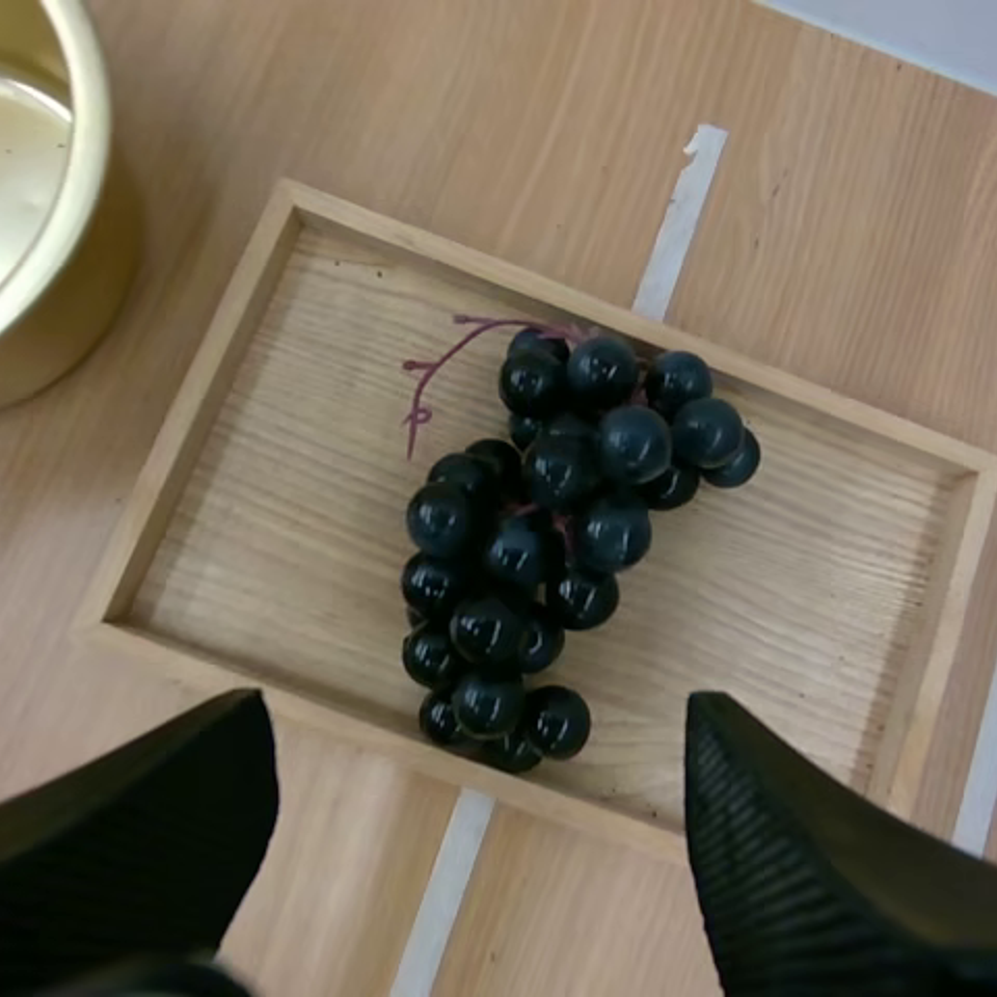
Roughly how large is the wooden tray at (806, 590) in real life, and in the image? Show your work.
Real size ≈ 26.0 cm
Edge pixels: (175, 405), (940, 702)
Size in pixels = √((940 - 175)² + (702 - 405)²) = 821 px
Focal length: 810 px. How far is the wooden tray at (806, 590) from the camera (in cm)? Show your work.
Distance from the camera = focal length × real size / size in pixels = 810 × 26.0 / 821 = 25.7 cm
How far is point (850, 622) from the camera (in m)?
0.275
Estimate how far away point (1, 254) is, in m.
0.271
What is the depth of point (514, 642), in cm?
21.6
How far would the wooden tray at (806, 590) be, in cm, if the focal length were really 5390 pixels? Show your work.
Distance from the camera = focal length × real size / size in pixels = 5390 × 26.0 / 821 = 170.7 cm
